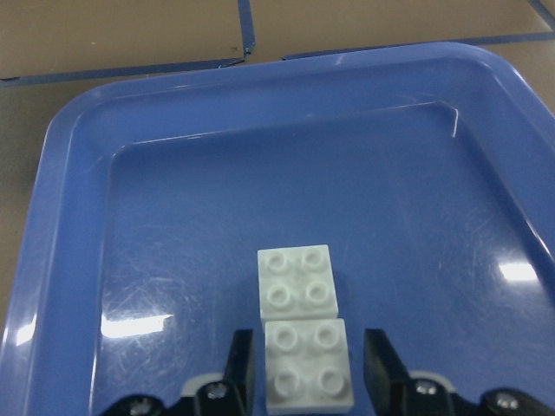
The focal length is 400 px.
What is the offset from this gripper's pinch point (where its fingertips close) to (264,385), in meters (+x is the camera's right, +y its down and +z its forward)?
(-0.018, 0.015, 0.005)

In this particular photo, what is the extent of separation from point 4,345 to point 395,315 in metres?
0.159

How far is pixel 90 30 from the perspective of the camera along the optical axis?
1.023ft

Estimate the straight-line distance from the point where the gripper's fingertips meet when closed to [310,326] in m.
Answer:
0.011

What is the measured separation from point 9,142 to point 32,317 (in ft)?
0.466

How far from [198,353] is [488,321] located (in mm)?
128

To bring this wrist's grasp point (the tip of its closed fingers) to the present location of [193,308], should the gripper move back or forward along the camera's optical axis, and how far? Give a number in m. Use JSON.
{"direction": "forward", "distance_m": 0.024}

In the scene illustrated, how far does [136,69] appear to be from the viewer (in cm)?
28.5

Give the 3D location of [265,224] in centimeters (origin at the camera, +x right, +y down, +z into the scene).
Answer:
(-0.7, 0.8, 21.0)

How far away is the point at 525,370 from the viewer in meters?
0.166

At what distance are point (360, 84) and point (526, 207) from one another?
4.49 inches

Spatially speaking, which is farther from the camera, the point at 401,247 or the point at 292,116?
the point at 292,116

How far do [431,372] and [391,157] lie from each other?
0.119 m

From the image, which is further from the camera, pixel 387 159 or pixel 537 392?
pixel 387 159

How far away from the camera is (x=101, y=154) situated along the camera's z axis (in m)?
0.235

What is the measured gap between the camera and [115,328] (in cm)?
18.0

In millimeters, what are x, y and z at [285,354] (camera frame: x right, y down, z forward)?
(3, 56, 155)

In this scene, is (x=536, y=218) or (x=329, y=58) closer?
(x=536, y=218)

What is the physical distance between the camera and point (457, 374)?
0.125m

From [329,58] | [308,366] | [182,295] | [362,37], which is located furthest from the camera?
[362,37]

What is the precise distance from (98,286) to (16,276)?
3.4 cm

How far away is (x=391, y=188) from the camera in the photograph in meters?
0.222

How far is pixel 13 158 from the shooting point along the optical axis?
0.789ft

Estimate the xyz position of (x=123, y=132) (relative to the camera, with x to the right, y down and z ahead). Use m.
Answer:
(-0.091, -0.045, 0.236)

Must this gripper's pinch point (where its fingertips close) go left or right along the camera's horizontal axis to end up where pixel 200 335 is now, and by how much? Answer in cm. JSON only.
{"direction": "left", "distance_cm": 4.7}

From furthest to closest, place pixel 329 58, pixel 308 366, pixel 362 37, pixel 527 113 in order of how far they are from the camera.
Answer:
1. pixel 362 37
2. pixel 329 58
3. pixel 527 113
4. pixel 308 366

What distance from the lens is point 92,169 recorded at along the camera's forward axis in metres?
0.228
